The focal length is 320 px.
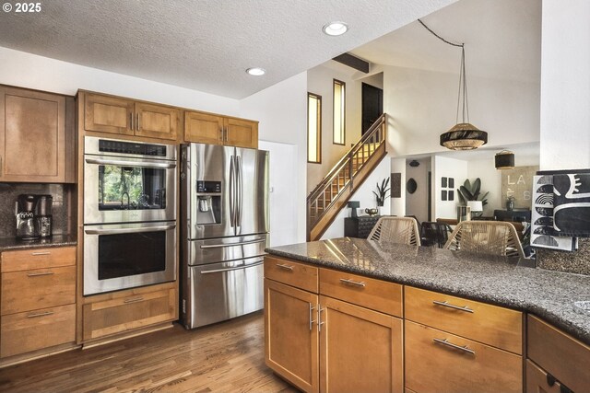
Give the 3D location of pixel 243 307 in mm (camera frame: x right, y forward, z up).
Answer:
(-549, 3398, -1198)

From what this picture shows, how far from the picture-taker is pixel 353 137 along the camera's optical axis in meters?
9.21

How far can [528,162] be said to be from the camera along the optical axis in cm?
869

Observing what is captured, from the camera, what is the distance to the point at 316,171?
8070mm

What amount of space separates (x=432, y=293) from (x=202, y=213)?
7.87 ft

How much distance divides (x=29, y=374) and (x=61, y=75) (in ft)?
8.35

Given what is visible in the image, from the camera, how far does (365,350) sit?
1.62m

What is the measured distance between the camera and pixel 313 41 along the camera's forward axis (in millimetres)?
2447

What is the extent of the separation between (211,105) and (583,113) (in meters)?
3.42

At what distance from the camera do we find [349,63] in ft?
27.4

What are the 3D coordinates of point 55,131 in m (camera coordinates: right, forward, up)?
(-2.09, 2.76, 0.57)

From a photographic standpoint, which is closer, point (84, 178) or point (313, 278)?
point (313, 278)

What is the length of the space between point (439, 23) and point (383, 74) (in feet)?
12.0

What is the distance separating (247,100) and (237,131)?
2.46 feet

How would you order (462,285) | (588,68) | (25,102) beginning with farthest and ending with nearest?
(25,102), (588,68), (462,285)

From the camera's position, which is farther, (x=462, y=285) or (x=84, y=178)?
(x=84, y=178)

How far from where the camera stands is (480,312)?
1231 millimetres

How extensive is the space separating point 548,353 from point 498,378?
0.77 feet

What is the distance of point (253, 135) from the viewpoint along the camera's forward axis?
3742mm

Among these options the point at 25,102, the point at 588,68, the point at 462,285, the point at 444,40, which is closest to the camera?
the point at 462,285

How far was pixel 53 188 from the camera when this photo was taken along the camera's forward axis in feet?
9.83

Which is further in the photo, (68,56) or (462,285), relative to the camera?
(68,56)

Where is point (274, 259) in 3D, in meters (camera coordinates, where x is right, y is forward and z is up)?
(-0.14, 2.19, -0.43)
